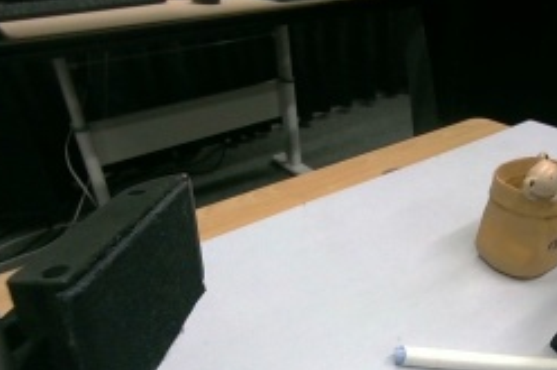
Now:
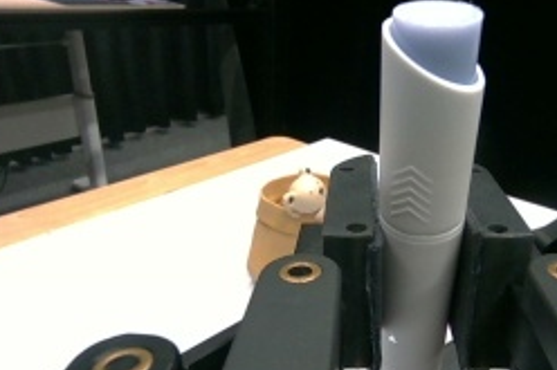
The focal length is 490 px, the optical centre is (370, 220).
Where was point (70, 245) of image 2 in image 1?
[321, 215]
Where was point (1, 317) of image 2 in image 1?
[283, 270]
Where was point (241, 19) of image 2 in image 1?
[429, 0]
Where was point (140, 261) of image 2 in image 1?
[378, 231]
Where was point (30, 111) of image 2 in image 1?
[245, 96]
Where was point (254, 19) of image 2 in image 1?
out of view
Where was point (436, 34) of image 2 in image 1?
moved
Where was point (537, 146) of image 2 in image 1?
out of view
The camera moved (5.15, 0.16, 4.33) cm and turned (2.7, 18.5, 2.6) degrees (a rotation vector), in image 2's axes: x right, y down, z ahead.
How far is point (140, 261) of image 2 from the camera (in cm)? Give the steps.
Same point in image 1: (378, 231)
Lens distortion: small
With the camera's turn undone = (378, 231) rotated by (-2.7, -18.5, -2.6) degrees = (216, 259)
Parallax in x = 216 - 140 = 76 px
Pixels from centre = 216 - 370 = -154 px
Depth = (focal length × move right - pixels from centre × move ahead) / parallax = (490 × 5.15 - (-154) × 4.33) / 76 = (2523.5 - (-666.82)) / 76 = 3190.32 / 76 = 42.0 cm
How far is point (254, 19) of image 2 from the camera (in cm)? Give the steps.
Same point in image 1: out of view, so can't triangulate
Depth by eye ≈ 147.6 cm
